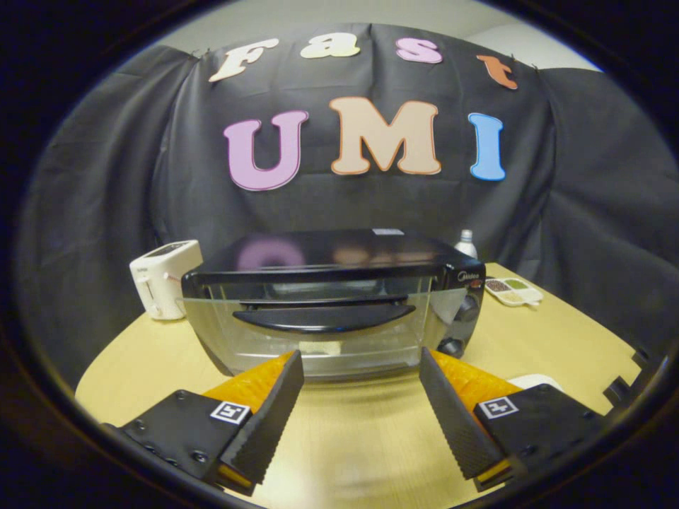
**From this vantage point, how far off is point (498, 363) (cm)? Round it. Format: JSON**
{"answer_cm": 28}

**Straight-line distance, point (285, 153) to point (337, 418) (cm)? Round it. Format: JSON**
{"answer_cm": 75}

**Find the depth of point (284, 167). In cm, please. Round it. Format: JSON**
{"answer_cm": 66}

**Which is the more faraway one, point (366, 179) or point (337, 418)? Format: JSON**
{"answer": "point (366, 179)"}

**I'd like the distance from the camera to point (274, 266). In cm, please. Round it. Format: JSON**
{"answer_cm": 22}

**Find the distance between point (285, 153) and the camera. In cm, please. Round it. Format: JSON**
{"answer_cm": 65}

